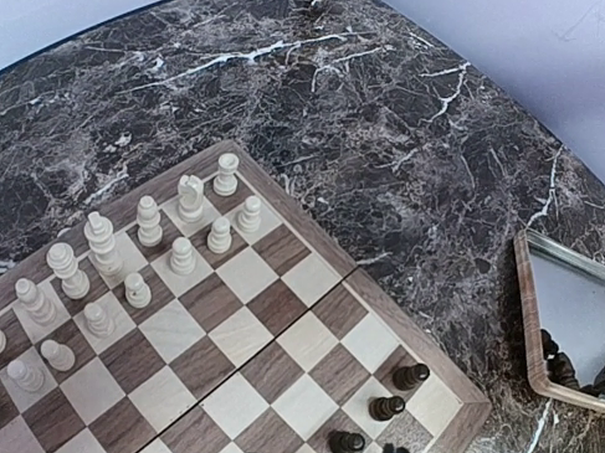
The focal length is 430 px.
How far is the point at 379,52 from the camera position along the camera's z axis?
492 millimetres

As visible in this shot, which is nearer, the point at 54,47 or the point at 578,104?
the point at 54,47

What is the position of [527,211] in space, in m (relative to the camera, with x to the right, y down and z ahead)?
(0.238, -0.017, 0.411)

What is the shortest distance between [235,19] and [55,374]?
0.422 m

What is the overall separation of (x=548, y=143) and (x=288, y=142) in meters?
0.357

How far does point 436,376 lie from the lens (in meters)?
0.265

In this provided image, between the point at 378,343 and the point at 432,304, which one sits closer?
the point at 378,343

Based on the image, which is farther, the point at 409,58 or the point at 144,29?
the point at 409,58

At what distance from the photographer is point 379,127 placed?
1.369 feet

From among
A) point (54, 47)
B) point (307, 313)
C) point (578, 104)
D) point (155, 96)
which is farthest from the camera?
point (578, 104)

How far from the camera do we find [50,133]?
324mm

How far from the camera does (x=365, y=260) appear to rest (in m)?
0.332

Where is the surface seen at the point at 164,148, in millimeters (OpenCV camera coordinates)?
(-116, -66, 343)

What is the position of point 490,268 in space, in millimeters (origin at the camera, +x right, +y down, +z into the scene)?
(168, 37, 357)

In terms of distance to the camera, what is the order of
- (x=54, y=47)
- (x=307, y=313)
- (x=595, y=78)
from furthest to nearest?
1. (x=595, y=78)
2. (x=54, y=47)
3. (x=307, y=313)

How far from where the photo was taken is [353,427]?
0.237 m

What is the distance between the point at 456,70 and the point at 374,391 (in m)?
0.444

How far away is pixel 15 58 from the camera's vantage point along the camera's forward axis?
0.375 meters

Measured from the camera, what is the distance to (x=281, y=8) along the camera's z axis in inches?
19.67

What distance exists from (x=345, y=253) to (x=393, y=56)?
1.036 feet

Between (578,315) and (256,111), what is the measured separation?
1.223ft

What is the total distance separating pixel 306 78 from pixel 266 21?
113mm

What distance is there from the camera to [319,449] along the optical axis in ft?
0.740
